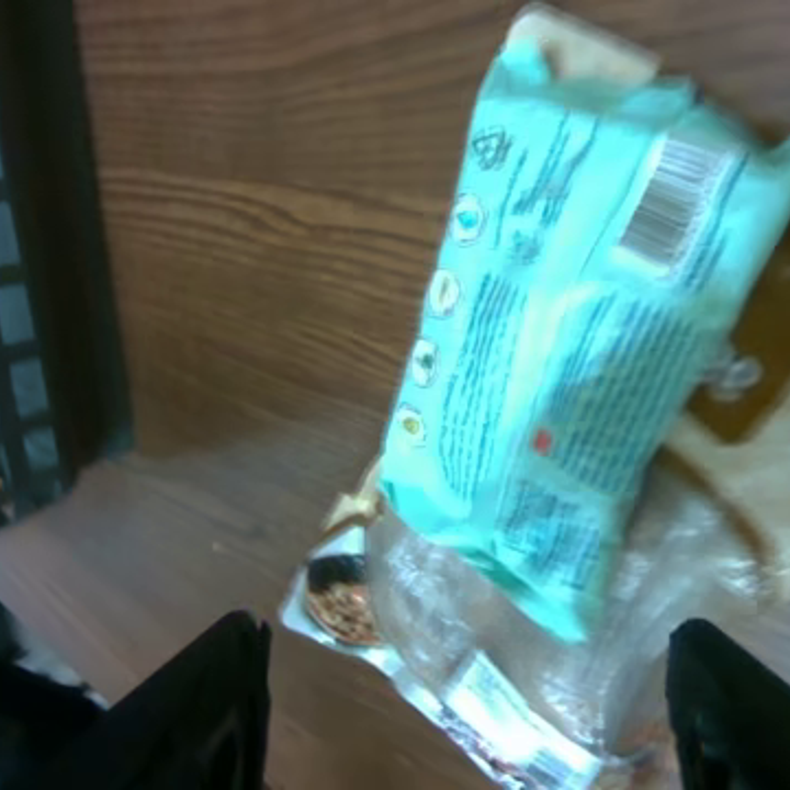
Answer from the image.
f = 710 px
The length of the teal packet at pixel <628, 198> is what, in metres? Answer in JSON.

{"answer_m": 0.130}

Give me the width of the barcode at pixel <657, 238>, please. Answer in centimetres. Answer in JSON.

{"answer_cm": 1.3}

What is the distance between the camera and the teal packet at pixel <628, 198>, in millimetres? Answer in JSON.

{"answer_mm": 151}

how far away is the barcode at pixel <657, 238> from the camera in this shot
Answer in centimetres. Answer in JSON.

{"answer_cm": 14.9}

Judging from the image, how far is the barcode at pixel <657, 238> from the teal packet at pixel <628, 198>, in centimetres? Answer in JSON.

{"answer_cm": 1.1}

